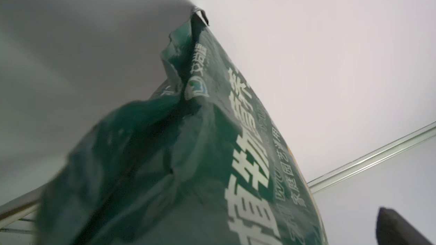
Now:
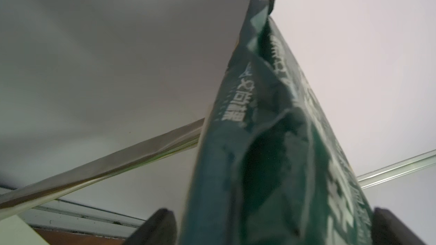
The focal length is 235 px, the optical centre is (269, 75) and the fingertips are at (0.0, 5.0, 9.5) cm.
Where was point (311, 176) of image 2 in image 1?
[204, 141]
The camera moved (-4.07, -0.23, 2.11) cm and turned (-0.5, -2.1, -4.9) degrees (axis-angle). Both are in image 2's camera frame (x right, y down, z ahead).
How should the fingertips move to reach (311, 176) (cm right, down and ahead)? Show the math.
In image 1: (204, 141)
Lens distortion: small
Without the rotation = (204, 141) rotated by (0.5, 2.1, 4.9) degrees = (208, 133)
Shift in x = 208 - 311 = -103 px
Pixels from centre = 208 - 269 = -61 px
Depth = (focal length · move right - pixels from centre · move ahead) / shift = (235 · (-4.07) - (-61) · 2.11) / (-103) = (-956.45 - (-128.71)) / (-103) = -827.74 / (-103) = 8.0 cm
Right of the camera ≈ 1.4 cm
Down from the camera ≈ 3.2 cm
From the fingertips = (right, down, depth) - fingertips = (1.4, 3.2, 8.0) - (0.0, 5.0, 9.5) = (1.4, -1.8, -1.5) cm
Between the fingers? no
